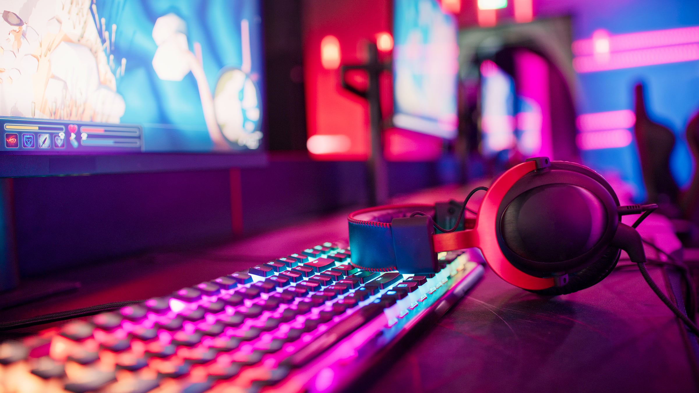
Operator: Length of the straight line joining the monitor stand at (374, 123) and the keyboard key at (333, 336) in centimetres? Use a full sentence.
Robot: The distance of the monitor stand at (374, 123) from the keyboard key at (333, 336) is about 67.9cm.
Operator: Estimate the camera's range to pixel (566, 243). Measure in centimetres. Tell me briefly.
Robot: In this image, the depth of pixel (566, 243) is roughly 34.6cm.
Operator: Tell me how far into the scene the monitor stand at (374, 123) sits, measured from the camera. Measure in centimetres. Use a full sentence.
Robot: The camera is separated from the monitor stand at (374, 123) by 90.8cm.
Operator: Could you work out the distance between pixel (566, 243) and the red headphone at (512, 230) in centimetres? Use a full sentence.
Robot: The Euclidean distance from pixel (566, 243) to the red headphone at (512, 230) measures 3.9cm.
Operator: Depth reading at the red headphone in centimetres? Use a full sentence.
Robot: The range from the camera to the red headphone is 35.4cm.
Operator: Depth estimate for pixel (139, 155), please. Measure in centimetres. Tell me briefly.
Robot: The camera's distance to pixel (139, 155) comes out to 46.6cm.
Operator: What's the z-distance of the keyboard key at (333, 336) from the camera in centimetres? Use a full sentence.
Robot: The camera's distance to the keyboard key at (333, 336) comes out to 26.7cm.
